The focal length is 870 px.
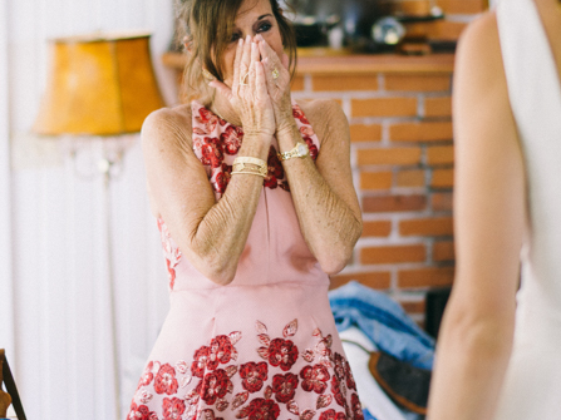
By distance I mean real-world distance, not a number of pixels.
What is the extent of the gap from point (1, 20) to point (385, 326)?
1514 mm

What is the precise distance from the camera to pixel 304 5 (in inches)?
110

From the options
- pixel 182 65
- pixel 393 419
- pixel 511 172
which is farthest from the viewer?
pixel 182 65

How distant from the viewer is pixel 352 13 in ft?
9.04

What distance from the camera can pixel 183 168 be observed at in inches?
60.6

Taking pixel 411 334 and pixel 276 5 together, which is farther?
pixel 411 334

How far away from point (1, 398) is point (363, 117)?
175cm

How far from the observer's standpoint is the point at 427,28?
9.51ft

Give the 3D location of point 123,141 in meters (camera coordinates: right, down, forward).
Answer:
(-0.52, -0.23, 2.86)

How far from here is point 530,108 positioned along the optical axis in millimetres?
883

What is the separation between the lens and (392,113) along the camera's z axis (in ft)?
9.46

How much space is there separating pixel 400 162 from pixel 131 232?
926 mm

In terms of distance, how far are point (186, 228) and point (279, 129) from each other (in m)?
0.24

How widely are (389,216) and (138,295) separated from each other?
2.88 ft

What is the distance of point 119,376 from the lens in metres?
2.84

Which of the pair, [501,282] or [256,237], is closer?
[501,282]

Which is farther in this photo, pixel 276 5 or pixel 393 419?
pixel 393 419

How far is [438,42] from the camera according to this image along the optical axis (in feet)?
9.25

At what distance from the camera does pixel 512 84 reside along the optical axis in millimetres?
887

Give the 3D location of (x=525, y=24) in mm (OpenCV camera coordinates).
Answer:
(245, -187, 886)

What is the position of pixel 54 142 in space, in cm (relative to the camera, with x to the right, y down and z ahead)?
(-74, -22, 280)

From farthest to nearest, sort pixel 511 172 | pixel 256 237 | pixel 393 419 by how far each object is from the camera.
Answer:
pixel 393 419
pixel 256 237
pixel 511 172

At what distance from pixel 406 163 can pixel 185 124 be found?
145 centimetres
